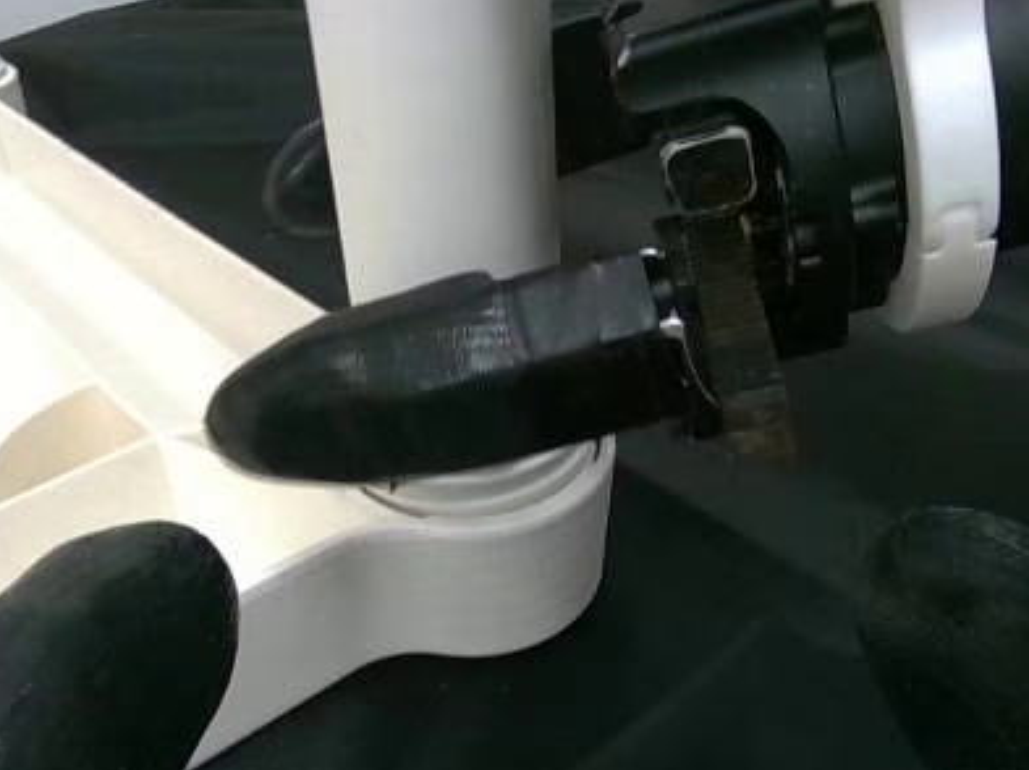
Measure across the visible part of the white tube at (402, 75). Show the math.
Physical size ≈ 3.4 cm
Endpoints: (319, 84), (549, 62)
Apparent size = √((549 - 319)² + (84 - 62)²) = 231 px
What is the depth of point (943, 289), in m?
0.142
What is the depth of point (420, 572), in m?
0.194
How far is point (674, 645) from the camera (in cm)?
21.3
